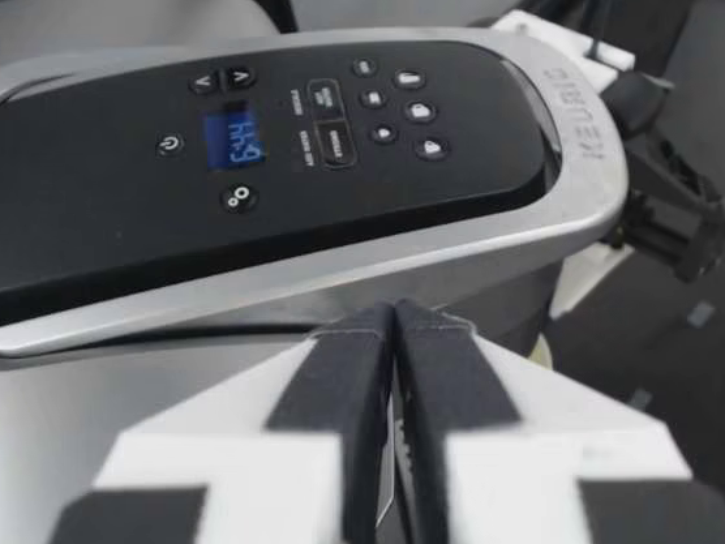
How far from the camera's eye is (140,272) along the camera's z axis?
0.232 meters

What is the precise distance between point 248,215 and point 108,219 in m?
0.040

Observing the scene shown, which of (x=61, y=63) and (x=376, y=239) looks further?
(x=61, y=63)

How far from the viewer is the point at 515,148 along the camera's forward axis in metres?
0.253

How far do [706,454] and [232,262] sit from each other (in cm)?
35.8

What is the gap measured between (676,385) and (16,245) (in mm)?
401

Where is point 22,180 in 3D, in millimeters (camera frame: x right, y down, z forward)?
(-102, -27, 254)

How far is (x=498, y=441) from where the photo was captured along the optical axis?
0.215ft

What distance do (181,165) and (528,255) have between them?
0.106 meters

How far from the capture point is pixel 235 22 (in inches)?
12.97

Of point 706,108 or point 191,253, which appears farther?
point 706,108

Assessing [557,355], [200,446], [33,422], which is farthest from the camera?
[557,355]

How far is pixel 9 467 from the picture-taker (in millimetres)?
212

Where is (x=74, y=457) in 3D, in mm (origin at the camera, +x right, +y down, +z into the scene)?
(-73, 47, 213)

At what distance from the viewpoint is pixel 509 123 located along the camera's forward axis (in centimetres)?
25.9

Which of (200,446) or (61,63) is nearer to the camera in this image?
(200,446)

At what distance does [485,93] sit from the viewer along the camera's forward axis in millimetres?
267

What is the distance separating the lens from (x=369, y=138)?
0.829 ft

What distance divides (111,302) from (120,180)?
0.039m

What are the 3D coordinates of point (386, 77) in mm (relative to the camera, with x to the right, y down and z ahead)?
(8, -63, 269)

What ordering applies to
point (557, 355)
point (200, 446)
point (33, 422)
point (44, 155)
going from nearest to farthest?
point (200, 446)
point (33, 422)
point (44, 155)
point (557, 355)

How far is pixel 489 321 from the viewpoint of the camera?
0.270m

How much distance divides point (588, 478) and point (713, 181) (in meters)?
0.576
